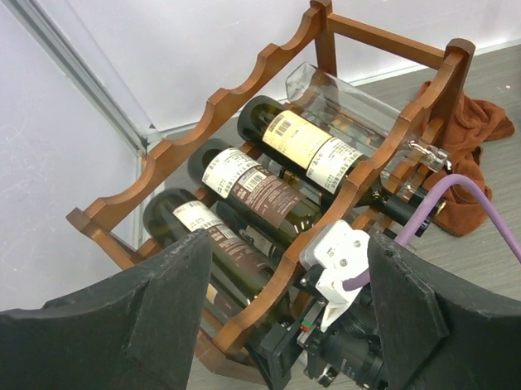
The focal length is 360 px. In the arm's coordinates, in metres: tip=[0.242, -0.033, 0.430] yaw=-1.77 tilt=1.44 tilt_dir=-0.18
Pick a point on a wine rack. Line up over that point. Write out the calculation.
Wine rack: pixel (219, 353)
Going straight down, the gripper lands at: (320, 319)
Offset right in the image ≈ -0.081 m
Offset up in the image ≈ -0.020 m
Image right, in the arm's axes = (cos(yaw), sin(yaw)) = (cos(-1.77), sin(-1.77)) = (-0.198, -0.980)
Image up, in the arm's axes = (-sin(yaw), cos(yaw)) = (0.980, -0.198)
Move = offset right · image right + offset up · image up = -0.081 · (-0.198, -0.980) + (-0.020) · (0.980, -0.198) = (-0.004, 0.083) m
New position = tip + move = (0.242, -0.033) + (-0.004, 0.083) = (0.238, 0.050) m
Distance to move = √((-0.004)² + 0.083²) = 0.083 m
Lined up before moving (within 0.02 m)? 0.083 ≥ 0.02, so no
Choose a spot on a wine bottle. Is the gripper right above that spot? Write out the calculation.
Wine bottle: pixel (178, 215)
Going straight down, the gripper lands at: (320, 319)
Offset right in the image ≈ -0.170 m
Offset up in the image ≈ 0.142 m
Image right, in the arm's axes = (cos(yaw), sin(yaw)) = (cos(-1.77), sin(-1.77)) = (-0.198, -0.980)
Image up, in the arm's axes = (-sin(yaw), cos(yaw)) = (0.980, -0.198)
Move = offset right · image right + offset up · image up = -0.170 · (-0.198, -0.980) + 0.142 · (0.980, -0.198) = (0.173, 0.138) m
New position = tip + move = (0.242, -0.033) + (0.173, 0.138) = (0.415, 0.105) m
Distance to move = √(0.173² + 0.138²) = 0.221 m
Lined up (within 0.02 m)? 0.221 ≥ 0.02, so no
